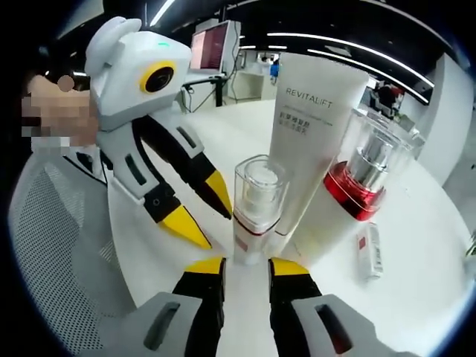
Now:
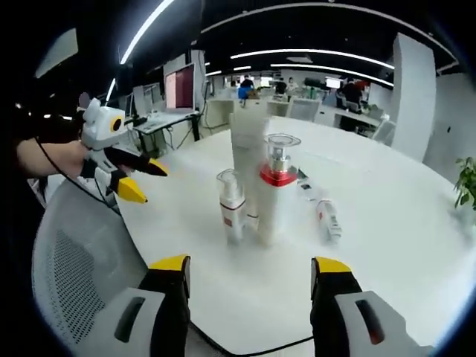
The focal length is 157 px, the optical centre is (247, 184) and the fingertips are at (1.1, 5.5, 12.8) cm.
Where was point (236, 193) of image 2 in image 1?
[268, 208]
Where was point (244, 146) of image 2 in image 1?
[302, 117]
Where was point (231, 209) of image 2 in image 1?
[254, 233]
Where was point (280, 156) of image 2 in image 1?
[378, 159]
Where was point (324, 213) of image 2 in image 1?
[368, 242]
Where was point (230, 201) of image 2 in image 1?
[256, 220]
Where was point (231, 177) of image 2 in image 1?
[269, 178]
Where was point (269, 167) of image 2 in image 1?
[347, 172]
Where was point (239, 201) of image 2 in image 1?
[269, 221]
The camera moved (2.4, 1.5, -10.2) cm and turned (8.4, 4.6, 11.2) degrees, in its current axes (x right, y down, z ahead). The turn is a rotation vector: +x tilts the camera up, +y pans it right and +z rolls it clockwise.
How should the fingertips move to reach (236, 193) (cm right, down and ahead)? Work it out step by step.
In image 1: (268, 208)
Lens distortion: small
With the camera's turn undone = (268, 208) rotated by (-8.4, -4.6, -11.2) degrees = (262, 228)
Disparity in y = 228 - 193 = 35 px
Pixels from centre = 228 - 184 = 44 px
Depth = (focal length × move down - pixels from centre × move ahead) / disparity = (157 × 1.5 - 44 × (-10.2)) / 35 = (235.5 - (-448.8)) / 35 = 684.3 / 35 = 19.6 cm
Right of the camera = (x - centre x) × depth / focal length = (236 - 247) × 19.6 / 157 = -1.4 cm
Down from the camera = (y - centre y) × depth / focal length = (193 - 184) × 19.6 / 157 = 1.1 cm
Offset = (right, down, depth) - fingertips = (-1.4, 1.1, 19.6) - (1.1, 5.5, 12.8) = (-2.5, -4.4, 6.8) cm
Between the fingers? no
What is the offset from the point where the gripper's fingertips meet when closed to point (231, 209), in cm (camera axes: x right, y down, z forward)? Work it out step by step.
In image 1: (254, 233)
Lens distortion: small
With the camera's turn undone = (254, 233) rotated by (-8.4, -4.6, -11.2) degrees = (254, 258)
Disparity in y = 258 - 209 = 49 px
Pixels from centre = 258 - 184 = 74 px
Depth = (focal length × move down - pixels from centre × move ahead) / disparity = (157 × 1.5 - 74 × (-10.2)) / 49 = (235.5 - (-754.8)) / 49 = 990.3 / 49 = 20.2 cm
Right of the camera = (x - centre x) × depth / focal length = (231 - 247) × 20.2 / 157 = -2.1 cm
Down from the camera = (y - centre y) × depth / focal length = (209 - 184) × 20.2 / 157 = 3.2 cm
Offset = (right, down, depth) - fingertips = (-2.1, 3.2, 20.2) - (1.1, 5.5, 12.8) = (-3.2, -2.3, 7.4) cm
Between the fingers? no
